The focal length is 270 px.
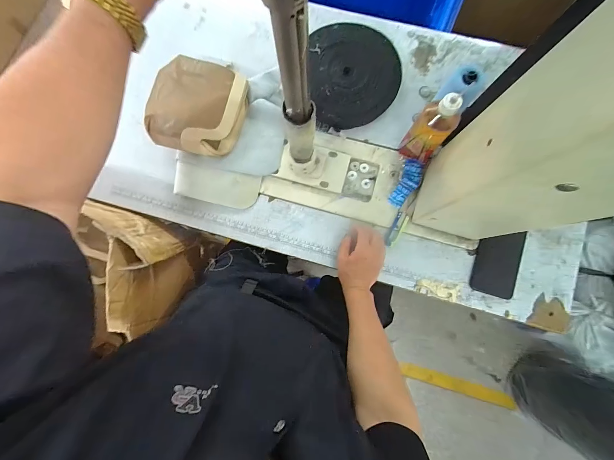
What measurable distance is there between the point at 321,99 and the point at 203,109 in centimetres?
25.5

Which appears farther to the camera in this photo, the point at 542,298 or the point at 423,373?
the point at 423,373

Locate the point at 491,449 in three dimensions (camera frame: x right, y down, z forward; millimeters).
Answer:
(836, 993, 1236)

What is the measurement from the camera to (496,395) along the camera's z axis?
116.0 centimetres

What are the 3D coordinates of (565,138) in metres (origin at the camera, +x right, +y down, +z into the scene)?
(0.221, -0.078, 0.233)

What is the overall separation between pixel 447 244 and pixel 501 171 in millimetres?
309

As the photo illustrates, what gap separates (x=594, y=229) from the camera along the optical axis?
927mm

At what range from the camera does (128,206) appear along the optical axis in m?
0.615

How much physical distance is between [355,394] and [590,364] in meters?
0.951

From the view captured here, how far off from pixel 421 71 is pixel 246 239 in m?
0.566

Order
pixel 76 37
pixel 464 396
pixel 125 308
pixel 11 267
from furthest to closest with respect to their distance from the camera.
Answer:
pixel 464 396, pixel 125 308, pixel 76 37, pixel 11 267

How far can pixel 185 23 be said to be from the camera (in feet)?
2.172

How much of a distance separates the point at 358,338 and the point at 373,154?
395mm

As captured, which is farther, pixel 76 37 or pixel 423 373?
pixel 423 373

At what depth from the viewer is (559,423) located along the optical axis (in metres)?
0.888

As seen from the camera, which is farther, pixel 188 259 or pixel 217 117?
pixel 188 259

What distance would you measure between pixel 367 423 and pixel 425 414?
1097mm

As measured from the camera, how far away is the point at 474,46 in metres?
0.633

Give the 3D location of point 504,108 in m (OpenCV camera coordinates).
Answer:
(0.248, -0.153, 0.343)

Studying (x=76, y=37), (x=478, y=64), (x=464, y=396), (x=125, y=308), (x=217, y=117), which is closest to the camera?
(x=76, y=37)

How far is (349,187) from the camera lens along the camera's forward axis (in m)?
0.611

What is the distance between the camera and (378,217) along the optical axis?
60.1 cm

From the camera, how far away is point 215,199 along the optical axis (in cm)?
60.4
